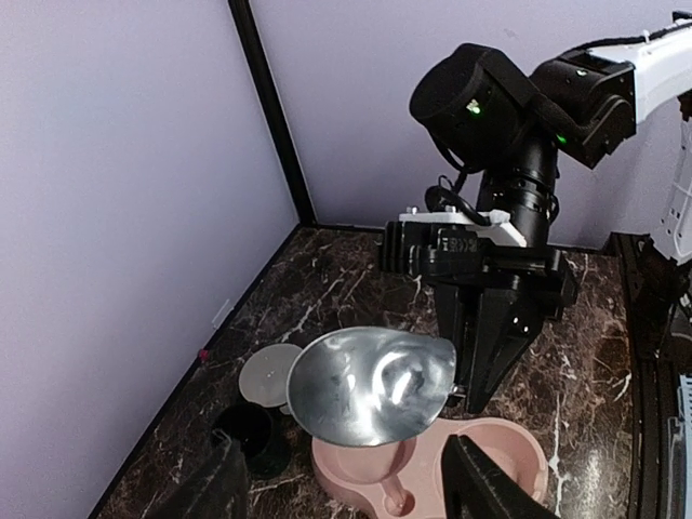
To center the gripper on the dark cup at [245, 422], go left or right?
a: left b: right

a

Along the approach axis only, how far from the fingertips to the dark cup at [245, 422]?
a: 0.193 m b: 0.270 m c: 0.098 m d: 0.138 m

b

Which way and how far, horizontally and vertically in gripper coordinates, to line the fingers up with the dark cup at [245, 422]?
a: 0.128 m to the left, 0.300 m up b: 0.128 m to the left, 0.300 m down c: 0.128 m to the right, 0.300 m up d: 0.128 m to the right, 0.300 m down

b

